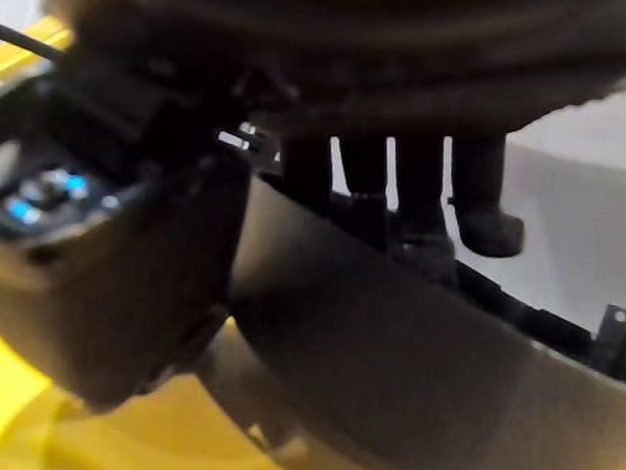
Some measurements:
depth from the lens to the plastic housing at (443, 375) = 0.077 m.
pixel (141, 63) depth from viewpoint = 0.059 m.
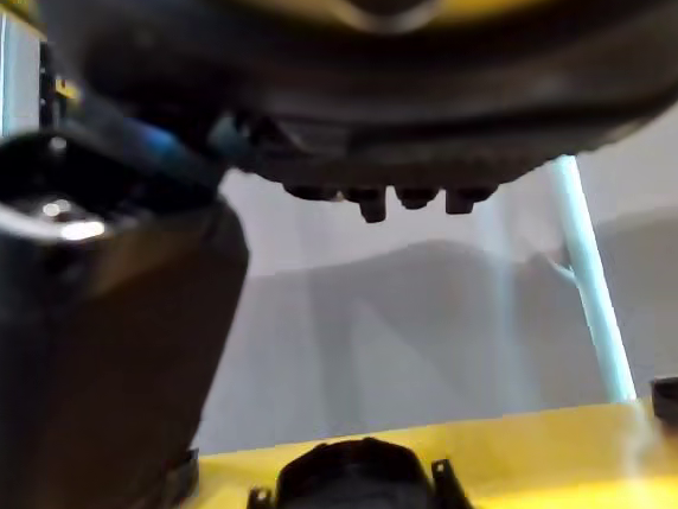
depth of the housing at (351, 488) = 0.068 m.
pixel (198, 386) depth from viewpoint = 0.063 m.
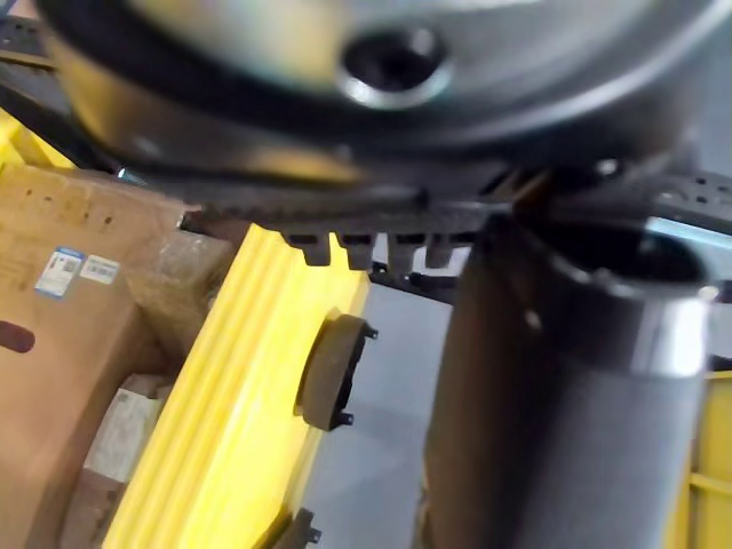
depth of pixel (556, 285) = 0.051 m.
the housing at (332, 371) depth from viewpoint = 0.353 m.
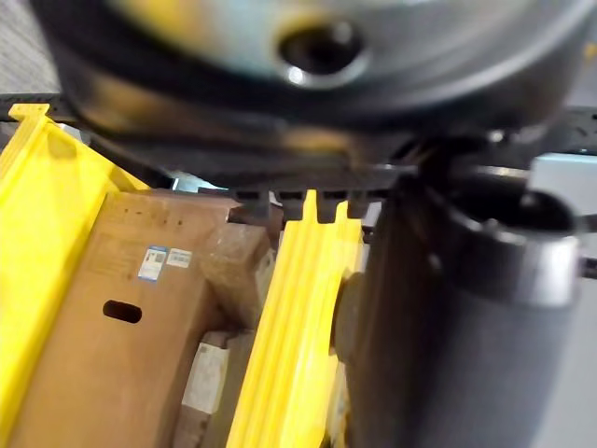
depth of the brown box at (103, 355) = 0.482 m.
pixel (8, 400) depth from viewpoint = 0.464 m.
